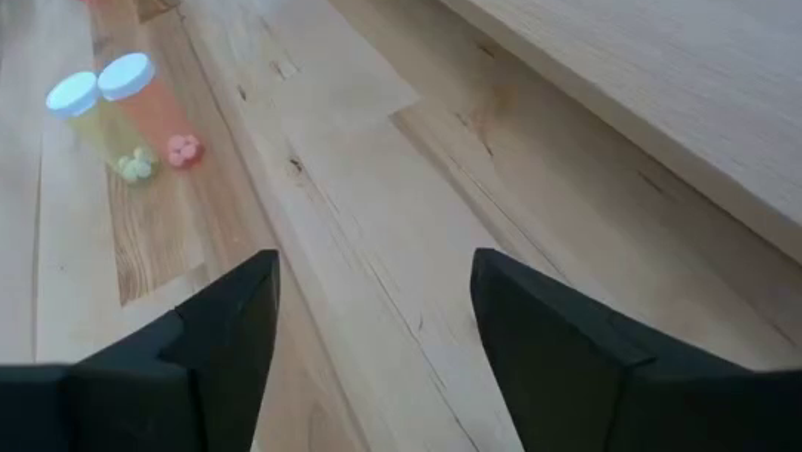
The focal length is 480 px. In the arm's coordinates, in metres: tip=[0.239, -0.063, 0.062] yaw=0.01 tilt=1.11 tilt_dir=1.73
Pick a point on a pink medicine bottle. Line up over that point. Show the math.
Pink medicine bottle: at (132, 88)
Going straight down, the gripper lands at: (429, 381)
Gap right in the picture ≈ -0.113 m
Gap up in the picture ≈ 0.122 m
Picture right, in the arm's axes = (cos(yaw), sin(yaw)) = (cos(0.01), sin(0.01)) = (1.000, 0.010)
Picture up, in the arm's axes = (-sin(yaw), cos(yaw)) = (-0.010, 1.000)
Move = gap right * picture right + gap up * picture up = -0.113 * (1.000, 0.010) + 0.122 * (-0.010, 1.000) = (-0.114, 0.121) m
New position = tip + move = (0.239, -0.063) + (-0.114, 0.121) = (0.125, 0.058) m
Length of the move = sqrt((-0.114)^2 + 0.121^2) = 0.166 m
Lined up already (within 0.02 m)? 0.166 >= 0.02, so no
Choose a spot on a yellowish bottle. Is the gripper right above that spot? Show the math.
Yellowish bottle: at (89, 113)
Going straight down, the gripper lands at: (429, 381)
Gap right in the picture ≈ -0.142 m
Gap up in the picture ≈ 0.122 m
Picture right, in the arm's axes = (cos(yaw), sin(yaw)) = (cos(0.01), sin(0.01)) = (1.000, 0.010)
Picture up, in the arm's axes = (-sin(yaw), cos(yaw)) = (-0.010, 1.000)
Move = gap right * picture right + gap up * picture up = -0.142 * (1.000, 0.010) + 0.122 * (-0.010, 1.000) = (-0.143, 0.121) m
New position = tip + move = (0.239, -0.063) + (-0.143, 0.121) = (0.096, 0.058) m
Length of the move = sqrt((-0.143)^2 + 0.121^2) = 0.187 m
Lined up (within 0.02 m)? 0.187 >= 0.02, so no
